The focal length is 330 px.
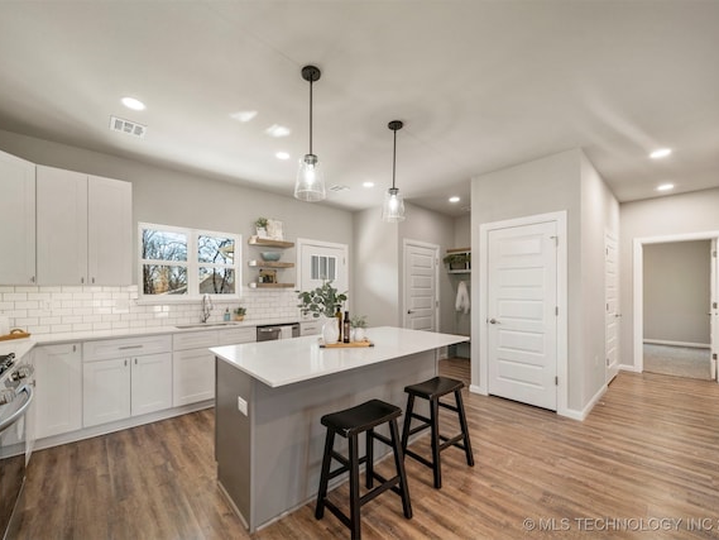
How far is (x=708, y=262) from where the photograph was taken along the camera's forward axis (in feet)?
24.2

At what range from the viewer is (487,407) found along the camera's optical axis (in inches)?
149

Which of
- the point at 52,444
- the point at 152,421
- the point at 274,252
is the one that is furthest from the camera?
the point at 274,252

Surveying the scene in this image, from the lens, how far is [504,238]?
4051 mm

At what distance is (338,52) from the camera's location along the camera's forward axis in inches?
79.3

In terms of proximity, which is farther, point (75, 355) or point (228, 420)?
point (75, 355)

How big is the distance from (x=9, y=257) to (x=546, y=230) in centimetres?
507

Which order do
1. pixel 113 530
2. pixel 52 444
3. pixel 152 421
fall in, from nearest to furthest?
pixel 113 530 → pixel 52 444 → pixel 152 421

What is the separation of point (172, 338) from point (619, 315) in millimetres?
6496

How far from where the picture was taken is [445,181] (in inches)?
180

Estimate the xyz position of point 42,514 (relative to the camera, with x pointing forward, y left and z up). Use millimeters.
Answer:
(1969, 1959, -1504)

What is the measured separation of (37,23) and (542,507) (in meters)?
4.10

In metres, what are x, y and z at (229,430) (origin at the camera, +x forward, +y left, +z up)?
(2.14, 0.86, -1.06)

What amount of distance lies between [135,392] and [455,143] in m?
4.05

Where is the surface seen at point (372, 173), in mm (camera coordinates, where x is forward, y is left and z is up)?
(4213, -155, 1231)

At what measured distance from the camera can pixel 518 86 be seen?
2397 mm

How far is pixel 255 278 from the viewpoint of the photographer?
4.79 meters

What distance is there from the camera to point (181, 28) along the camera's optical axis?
5.94 ft

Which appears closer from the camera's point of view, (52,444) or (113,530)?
(113,530)

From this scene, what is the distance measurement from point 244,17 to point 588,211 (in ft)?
12.3

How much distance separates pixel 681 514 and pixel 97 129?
17.2 ft

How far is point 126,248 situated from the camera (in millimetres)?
3349

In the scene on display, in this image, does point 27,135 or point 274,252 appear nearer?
point 27,135
